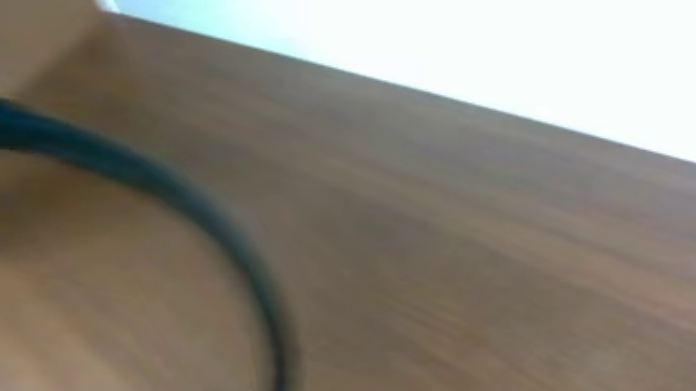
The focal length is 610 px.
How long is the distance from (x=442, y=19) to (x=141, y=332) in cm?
40.7

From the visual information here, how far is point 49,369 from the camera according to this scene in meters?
0.540

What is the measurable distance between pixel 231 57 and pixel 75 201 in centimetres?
28.7

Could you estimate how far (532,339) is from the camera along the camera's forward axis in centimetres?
46.7

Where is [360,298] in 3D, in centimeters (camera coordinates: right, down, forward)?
(0.9, 8.8, 52.3)

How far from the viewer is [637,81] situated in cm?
52.6

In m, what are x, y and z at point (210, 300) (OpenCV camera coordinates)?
(-0.130, 0.099, 0.556)

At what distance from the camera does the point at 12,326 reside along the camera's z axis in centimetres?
58.9

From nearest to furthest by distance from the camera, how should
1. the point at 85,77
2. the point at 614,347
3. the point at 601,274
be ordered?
the point at 614,347 → the point at 601,274 → the point at 85,77

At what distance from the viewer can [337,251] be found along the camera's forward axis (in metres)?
0.562

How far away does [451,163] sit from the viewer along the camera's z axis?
60.5cm

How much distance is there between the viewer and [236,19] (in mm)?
807

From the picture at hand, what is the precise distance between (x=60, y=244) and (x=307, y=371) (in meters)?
0.356

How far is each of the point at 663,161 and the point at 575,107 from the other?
0.271ft

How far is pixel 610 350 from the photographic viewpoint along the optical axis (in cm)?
45.1

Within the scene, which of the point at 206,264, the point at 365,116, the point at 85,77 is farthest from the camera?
the point at 85,77

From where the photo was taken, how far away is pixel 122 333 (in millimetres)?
550

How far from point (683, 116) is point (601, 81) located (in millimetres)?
65

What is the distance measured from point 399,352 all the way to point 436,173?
19.0 centimetres

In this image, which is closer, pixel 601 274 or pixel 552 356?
pixel 552 356

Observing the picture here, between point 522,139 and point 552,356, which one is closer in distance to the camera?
point 552,356

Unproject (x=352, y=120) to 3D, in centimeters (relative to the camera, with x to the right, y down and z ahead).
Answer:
(0.2, -8.0, 67.9)

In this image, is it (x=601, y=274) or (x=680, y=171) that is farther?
(x=680, y=171)
